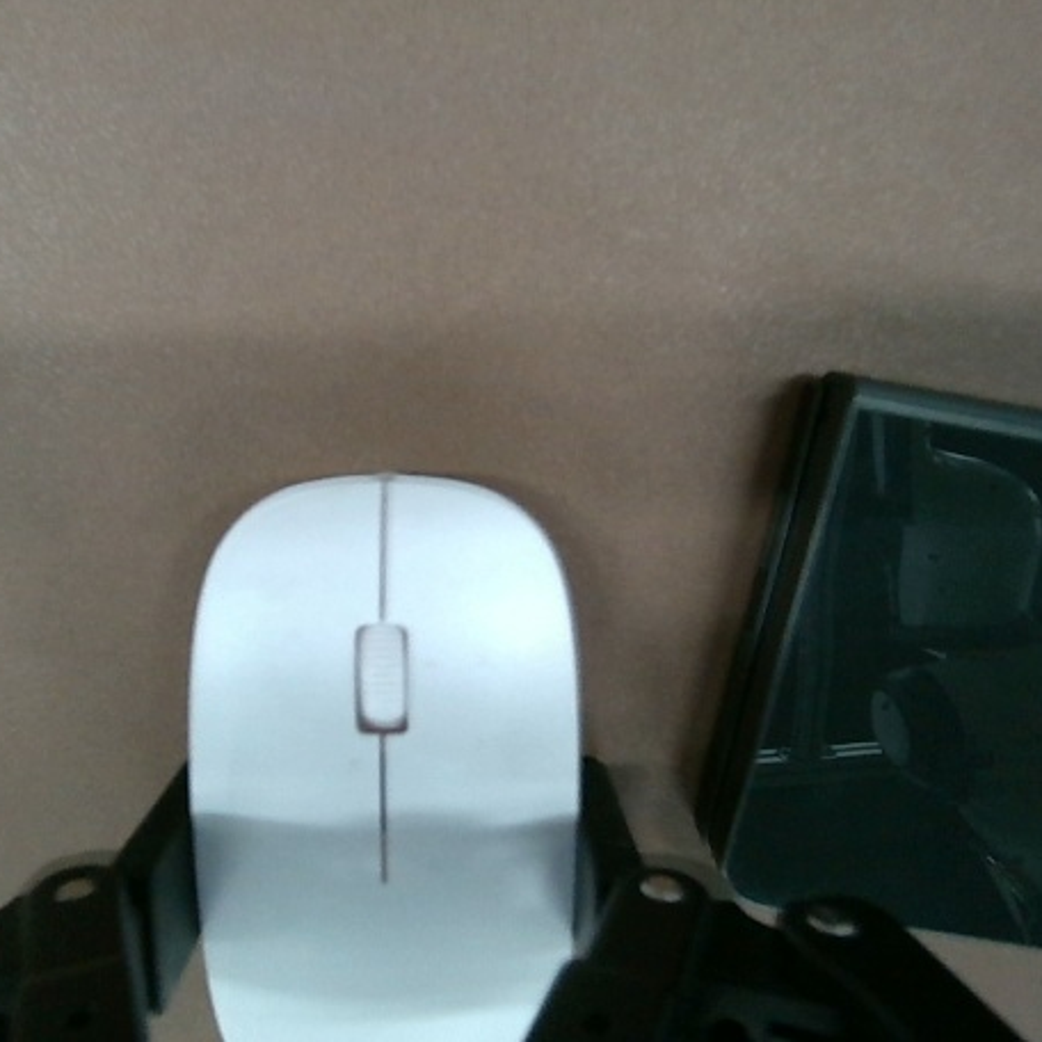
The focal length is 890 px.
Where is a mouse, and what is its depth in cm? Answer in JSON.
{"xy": [385, 686], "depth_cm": 12.0}
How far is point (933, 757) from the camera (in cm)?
13.0
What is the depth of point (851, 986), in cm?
9.6
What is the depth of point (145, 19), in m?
0.12
